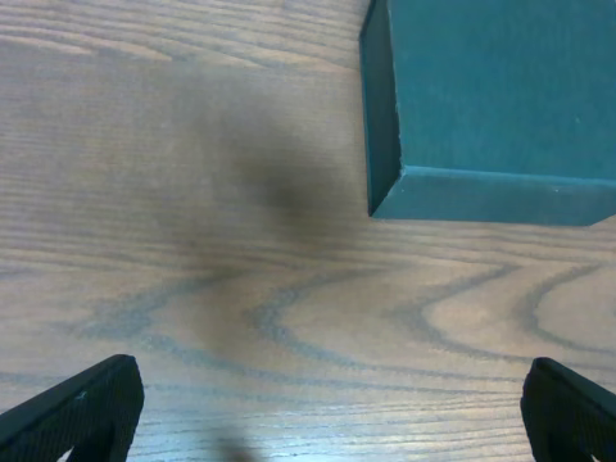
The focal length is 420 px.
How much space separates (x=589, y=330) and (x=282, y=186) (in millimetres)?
274

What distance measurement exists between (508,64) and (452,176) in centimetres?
10.5

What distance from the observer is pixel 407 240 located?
0.33 metres

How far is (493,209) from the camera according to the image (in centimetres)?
31.6

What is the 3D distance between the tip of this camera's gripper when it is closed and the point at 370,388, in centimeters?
21.4

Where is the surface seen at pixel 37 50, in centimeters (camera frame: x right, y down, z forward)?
(-21.5, -14.4, 34.0)

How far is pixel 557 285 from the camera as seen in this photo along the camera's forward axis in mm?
334

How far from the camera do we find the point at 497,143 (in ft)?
0.89

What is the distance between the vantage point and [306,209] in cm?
32.7

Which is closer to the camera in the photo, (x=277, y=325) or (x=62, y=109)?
(x=277, y=325)

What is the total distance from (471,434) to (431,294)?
0.10m

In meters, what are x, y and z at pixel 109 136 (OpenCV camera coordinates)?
(-0.151, -0.072, 0.325)

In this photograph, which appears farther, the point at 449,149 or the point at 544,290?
the point at 544,290

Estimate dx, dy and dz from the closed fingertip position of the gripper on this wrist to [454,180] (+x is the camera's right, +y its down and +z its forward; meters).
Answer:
(0.092, -0.067, 0.172)

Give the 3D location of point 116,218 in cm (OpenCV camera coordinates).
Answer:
(-13.7, -0.9, 30.6)

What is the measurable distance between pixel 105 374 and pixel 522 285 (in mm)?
327

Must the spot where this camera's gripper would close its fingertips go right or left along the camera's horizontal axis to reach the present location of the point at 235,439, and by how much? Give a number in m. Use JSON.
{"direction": "left", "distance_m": 0.050}

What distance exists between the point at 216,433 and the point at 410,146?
22.1cm

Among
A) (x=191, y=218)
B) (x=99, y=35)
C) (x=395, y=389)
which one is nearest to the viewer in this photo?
(x=395, y=389)

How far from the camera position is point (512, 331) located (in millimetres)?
317

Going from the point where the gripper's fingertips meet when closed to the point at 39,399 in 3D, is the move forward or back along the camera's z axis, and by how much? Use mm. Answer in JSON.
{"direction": "back", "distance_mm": 22}

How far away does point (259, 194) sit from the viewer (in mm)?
326

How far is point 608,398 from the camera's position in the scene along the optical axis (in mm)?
69

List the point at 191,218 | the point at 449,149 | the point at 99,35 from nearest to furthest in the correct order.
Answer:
1. the point at 449,149
2. the point at 191,218
3. the point at 99,35

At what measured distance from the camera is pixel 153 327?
0.937ft

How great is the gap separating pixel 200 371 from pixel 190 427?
3.5 cm

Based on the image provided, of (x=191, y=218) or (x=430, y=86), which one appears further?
(x=191, y=218)
